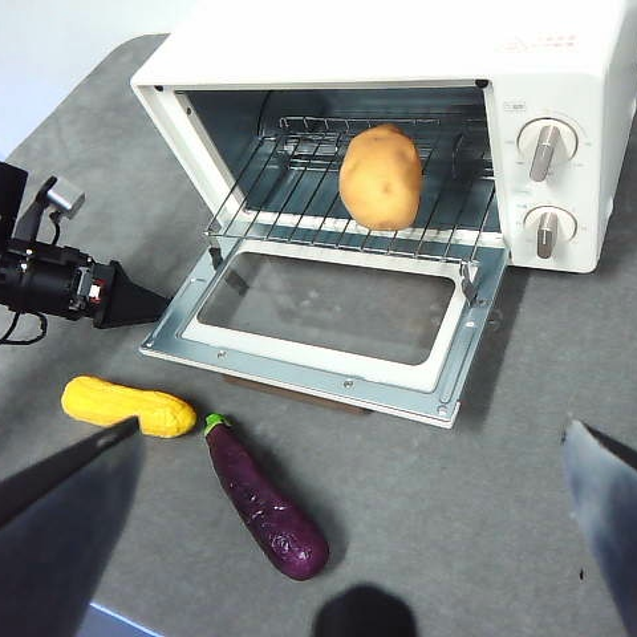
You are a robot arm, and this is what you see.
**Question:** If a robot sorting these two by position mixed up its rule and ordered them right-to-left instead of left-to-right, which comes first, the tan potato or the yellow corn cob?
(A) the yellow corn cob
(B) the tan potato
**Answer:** B

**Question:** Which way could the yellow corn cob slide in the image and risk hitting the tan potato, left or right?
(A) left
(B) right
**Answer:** B

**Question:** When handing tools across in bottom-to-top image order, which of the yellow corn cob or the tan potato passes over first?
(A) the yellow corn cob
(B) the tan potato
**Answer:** A

